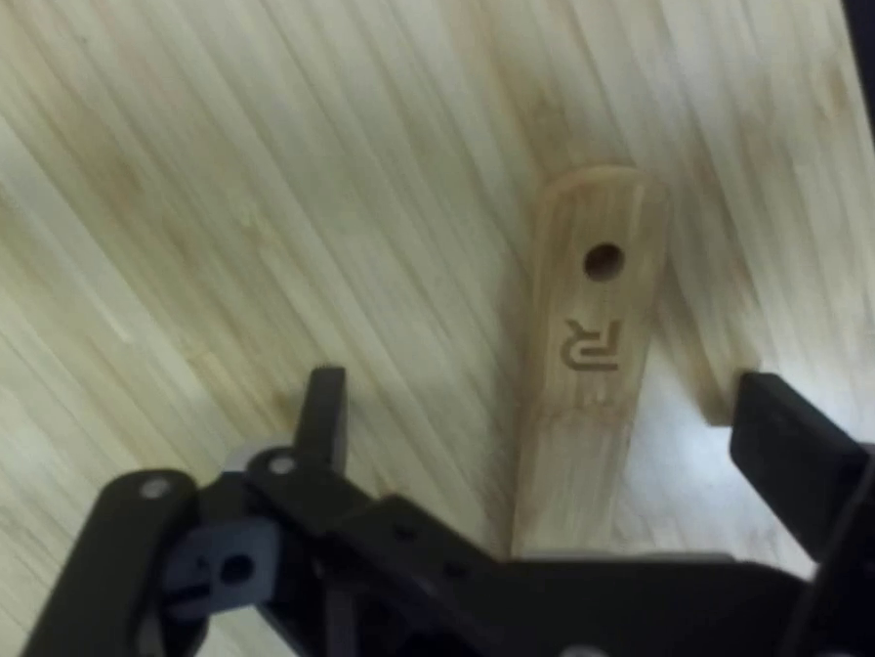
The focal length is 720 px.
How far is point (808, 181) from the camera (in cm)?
13.7
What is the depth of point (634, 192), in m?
0.131
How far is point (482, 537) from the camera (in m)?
0.175
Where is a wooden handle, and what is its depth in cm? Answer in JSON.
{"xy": [601, 223], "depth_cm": 13.3}
